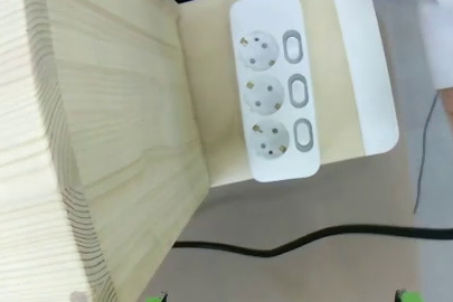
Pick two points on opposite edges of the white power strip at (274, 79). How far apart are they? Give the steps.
Real size ≈ 6.8 cm
Edges: (238, 84), (310, 75)
Apparent size = sqrt((310 - 238)^2 + (84 - 75)^2) = 73 px
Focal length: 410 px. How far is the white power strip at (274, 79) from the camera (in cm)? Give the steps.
Distance = focal length * real size / apparent size = 410 * 6.8 / 73 = 38.2 cm
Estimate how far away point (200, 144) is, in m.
0.41
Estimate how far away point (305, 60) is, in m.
0.36
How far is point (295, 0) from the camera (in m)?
0.35
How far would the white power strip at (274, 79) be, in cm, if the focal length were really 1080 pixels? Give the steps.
Distance = focal length * real size / apparent size = 1080 * 6.8 / 73 = 100.6 cm
